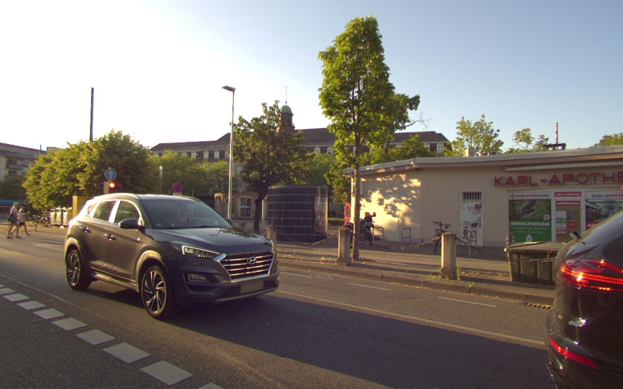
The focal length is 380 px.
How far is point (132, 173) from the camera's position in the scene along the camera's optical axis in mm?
27991

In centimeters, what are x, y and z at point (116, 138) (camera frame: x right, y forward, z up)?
(-1470, 2787, 409)

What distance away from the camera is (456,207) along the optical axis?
1829cm

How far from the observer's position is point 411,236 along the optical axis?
62.8 feet

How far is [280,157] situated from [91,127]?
57.0ft

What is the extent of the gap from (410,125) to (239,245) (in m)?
24.8

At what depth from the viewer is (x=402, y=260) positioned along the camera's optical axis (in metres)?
12.0

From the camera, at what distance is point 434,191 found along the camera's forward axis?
18.6 metres

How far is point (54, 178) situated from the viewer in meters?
29.7

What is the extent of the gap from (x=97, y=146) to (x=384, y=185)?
2301cm

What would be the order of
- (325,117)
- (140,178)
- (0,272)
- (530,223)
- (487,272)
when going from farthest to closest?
1. (140,178)
2. (530,223)
3. (325,117)
4. (487,272)
5. (0,272)

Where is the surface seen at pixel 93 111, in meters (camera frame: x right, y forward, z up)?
(-17.36, 29.38, 6.46)

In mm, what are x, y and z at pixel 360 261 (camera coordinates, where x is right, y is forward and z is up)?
(1438, 11473, -1935)

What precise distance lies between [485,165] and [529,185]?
1910 mm

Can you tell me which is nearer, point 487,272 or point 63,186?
point 487,272

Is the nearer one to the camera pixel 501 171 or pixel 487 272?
pixel 487 272

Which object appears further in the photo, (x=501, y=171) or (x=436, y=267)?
(x=501, y=171)

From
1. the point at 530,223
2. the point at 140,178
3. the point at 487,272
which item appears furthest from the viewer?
the point at 140,178

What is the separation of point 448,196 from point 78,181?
91.6 ft

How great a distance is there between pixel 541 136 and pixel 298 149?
28906 mm

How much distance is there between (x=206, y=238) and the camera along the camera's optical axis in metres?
5.06

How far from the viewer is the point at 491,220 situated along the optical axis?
697 inches

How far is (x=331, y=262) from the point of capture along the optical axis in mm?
11296
